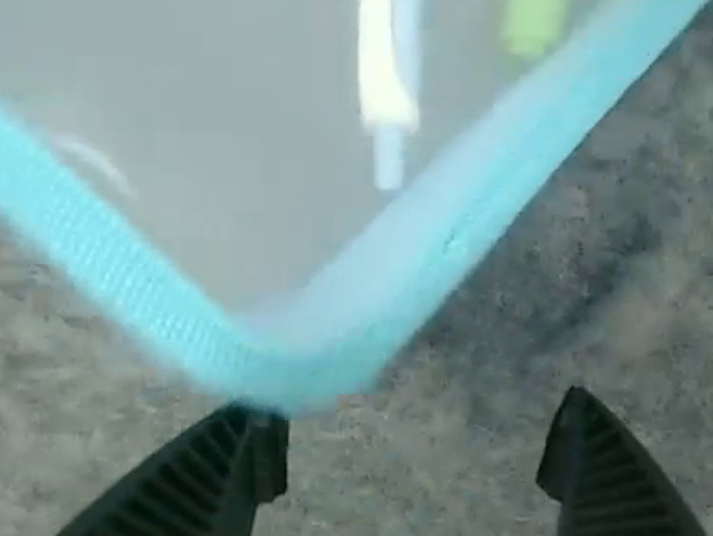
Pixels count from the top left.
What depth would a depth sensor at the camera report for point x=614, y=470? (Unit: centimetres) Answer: About 10.8 centimetres
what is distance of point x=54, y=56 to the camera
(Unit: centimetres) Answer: About 15.7 centimetres
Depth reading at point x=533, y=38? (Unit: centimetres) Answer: About 16.6 centimetres
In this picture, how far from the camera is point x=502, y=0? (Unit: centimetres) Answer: About 16.5 centimetres
